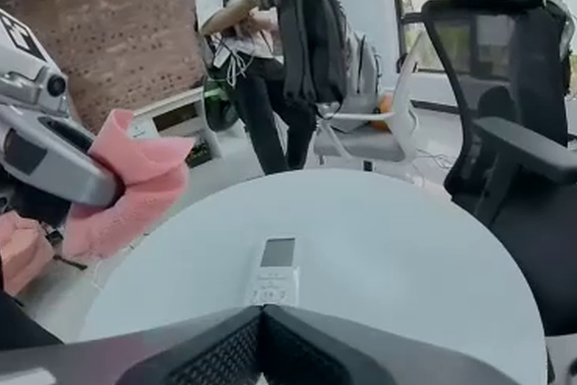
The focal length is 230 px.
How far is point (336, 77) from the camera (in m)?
0.794
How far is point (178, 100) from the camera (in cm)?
216.5
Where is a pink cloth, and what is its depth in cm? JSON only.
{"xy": [144, 206], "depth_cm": 12.9}
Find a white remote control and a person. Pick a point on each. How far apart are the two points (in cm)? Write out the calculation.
White remote control: pixel (273, 271), depth: about 23.4 cm
Person: pixel (244, 31), depth: about 98.0 cm
Difference in the image plane: about 84.7 cm
Depth difference = 98.0 - 23.4 = 74.6 cm
Straight-line distance = sqrt(difference in the image plane^2 + depth difference^2) = sqrt(84.7^2 + 74.6^2) = 112.9 cm
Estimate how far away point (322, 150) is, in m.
1.124
